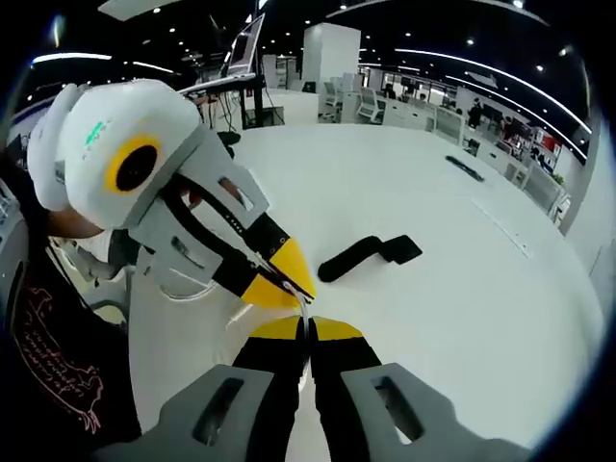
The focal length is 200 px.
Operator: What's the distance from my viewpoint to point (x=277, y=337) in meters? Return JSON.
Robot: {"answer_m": 0.087}
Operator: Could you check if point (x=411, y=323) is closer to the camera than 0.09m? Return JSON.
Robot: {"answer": false}
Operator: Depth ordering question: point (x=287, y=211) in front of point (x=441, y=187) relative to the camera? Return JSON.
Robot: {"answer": true}
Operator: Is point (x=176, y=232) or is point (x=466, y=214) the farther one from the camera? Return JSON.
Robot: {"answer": "point (x=466, y=214)"}
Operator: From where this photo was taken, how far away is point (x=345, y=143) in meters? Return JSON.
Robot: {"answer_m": 0.498}
